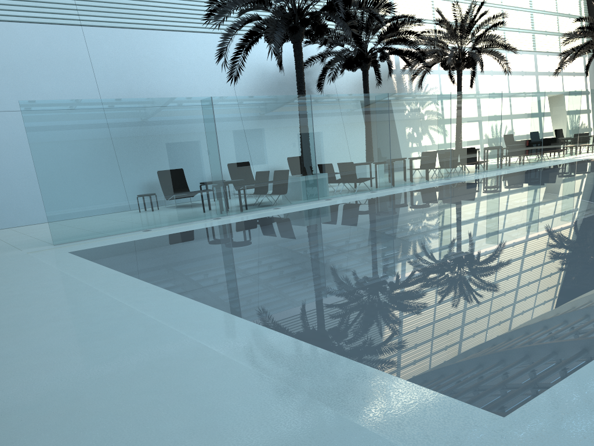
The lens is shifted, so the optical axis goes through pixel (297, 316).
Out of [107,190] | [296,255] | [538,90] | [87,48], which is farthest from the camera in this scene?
[538,90]

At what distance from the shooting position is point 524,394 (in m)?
2.67

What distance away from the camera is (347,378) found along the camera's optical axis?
3024 mm

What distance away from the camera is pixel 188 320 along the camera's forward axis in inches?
174

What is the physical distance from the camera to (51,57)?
15.3 metres

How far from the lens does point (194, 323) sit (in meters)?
4.33

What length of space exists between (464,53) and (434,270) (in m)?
20.4

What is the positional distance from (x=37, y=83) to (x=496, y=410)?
1703cm

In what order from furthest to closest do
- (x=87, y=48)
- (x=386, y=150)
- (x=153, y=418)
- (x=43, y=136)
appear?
(x=87, y=48) > (x=386, y=150) > (x=43, y=136) > (x=153, y=418)

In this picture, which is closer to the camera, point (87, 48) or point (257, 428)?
point (257, 428)

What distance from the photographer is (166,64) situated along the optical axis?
17.4 metres

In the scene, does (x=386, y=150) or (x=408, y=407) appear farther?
(x=386, y=150)

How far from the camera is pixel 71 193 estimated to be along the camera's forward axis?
9968 mm

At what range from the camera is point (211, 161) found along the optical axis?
11.6 m

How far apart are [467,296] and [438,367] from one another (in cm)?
154

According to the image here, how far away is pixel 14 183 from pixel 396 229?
12052mm

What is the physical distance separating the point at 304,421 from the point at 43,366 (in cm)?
216

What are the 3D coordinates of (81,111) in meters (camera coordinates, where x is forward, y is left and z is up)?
(9.80, 4.17, 3.98)

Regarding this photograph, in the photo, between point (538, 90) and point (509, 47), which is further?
point (509, 47)

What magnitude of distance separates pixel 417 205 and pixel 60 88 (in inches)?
462

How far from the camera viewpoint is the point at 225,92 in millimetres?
18643

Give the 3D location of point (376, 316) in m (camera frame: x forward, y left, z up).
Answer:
(4.12, -0.65, 0.01)

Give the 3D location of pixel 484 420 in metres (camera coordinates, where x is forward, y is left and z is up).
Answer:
(2.46, -0.91, -0.50)
